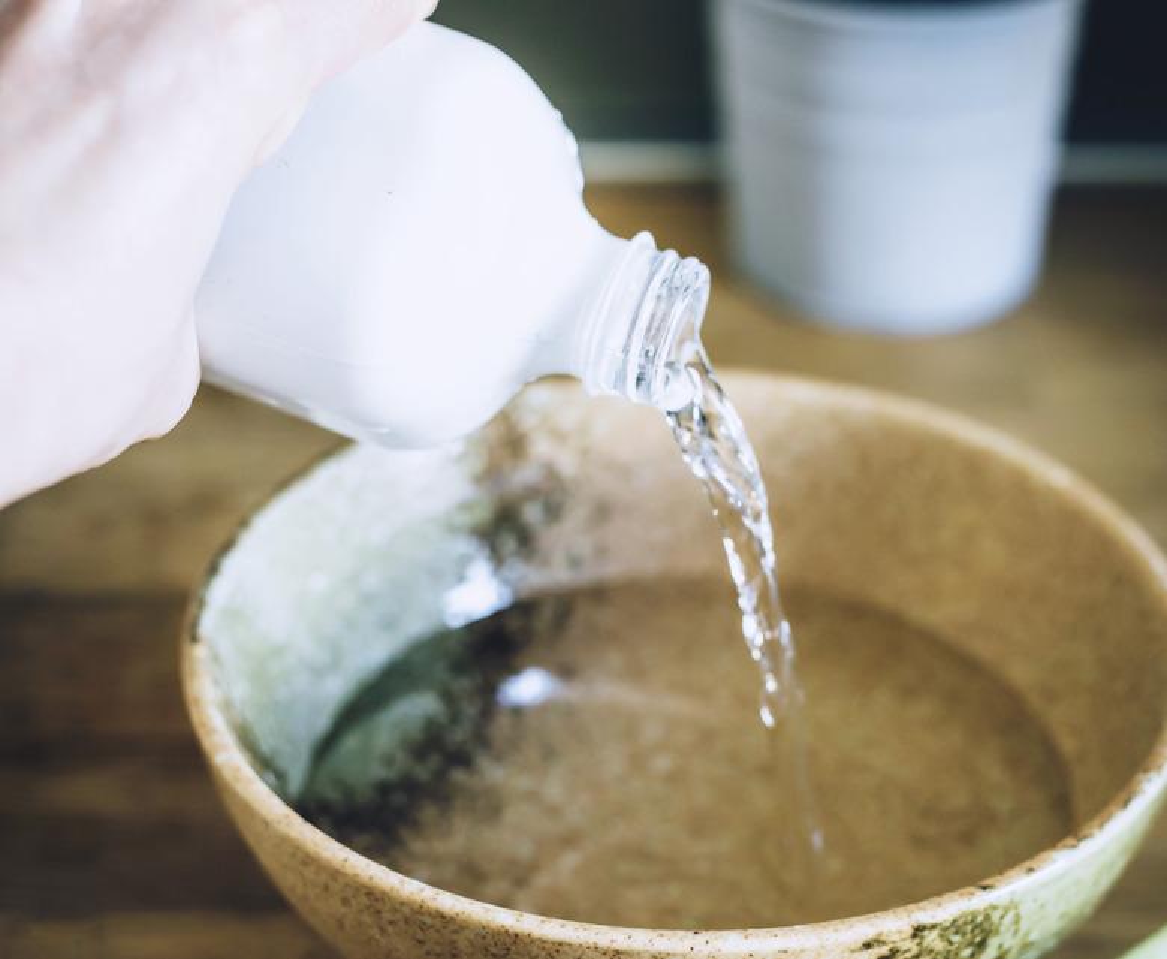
**distance from the white plastic bottle at [434, 258] to the bottle spout at [647, 328]?**
1.7 inches or so.

**how far apart pixel [805, 744] and pixel [5, 439]**
Close to 8.4 inches.

**How far are pixel [386, 742] and pixel [485, 181] from each other?**
Close to 5.9 inches.

